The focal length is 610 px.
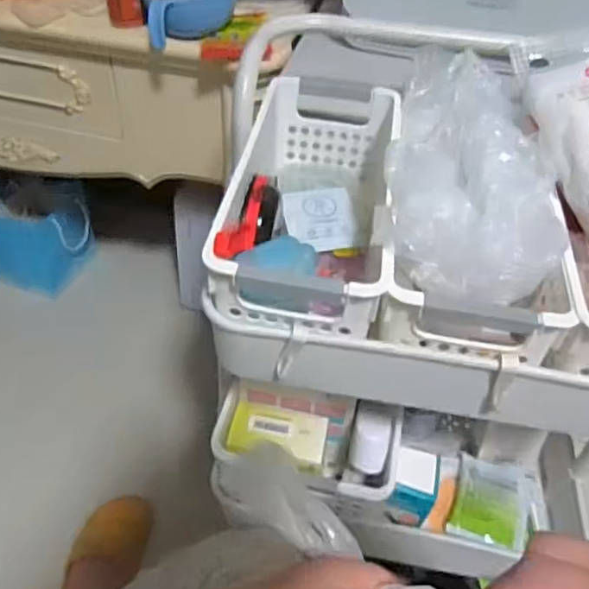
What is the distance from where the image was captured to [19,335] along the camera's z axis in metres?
1.333

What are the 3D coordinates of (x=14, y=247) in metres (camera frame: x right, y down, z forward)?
(-0.629, -0.108, 1.361)

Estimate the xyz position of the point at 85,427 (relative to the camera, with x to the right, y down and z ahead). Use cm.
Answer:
(-45.9, 28.4, 137.5)

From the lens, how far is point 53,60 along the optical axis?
83.4 centimetres

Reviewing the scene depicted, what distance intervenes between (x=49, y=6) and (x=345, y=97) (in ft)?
1.555

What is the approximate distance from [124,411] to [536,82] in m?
1.192

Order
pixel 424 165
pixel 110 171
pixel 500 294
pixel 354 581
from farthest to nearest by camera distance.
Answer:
pixel 110 171, pixel 424 165, pixel 500 294, pixel 354 581

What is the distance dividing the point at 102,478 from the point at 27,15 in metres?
0.978

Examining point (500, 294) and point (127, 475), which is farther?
point (127, 475)

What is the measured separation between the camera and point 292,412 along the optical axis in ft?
2.172

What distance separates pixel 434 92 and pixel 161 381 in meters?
1.115

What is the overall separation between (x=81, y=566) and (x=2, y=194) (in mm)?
785

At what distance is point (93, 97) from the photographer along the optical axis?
2.870ft

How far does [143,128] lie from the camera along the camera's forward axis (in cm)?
88.7

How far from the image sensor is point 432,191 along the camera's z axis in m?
0.462

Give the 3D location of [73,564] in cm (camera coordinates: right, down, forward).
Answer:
(-33.7, 40.6, 98.2)

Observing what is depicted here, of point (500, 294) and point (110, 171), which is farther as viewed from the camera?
point (110, 171)

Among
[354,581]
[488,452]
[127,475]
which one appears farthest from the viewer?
[127,475]

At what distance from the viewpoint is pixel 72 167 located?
979 millimetres

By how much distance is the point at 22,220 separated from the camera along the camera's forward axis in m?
1.348

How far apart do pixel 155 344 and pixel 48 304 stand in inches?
10.37

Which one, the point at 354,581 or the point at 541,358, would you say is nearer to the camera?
the point at 354,581

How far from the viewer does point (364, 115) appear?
1.971 feet
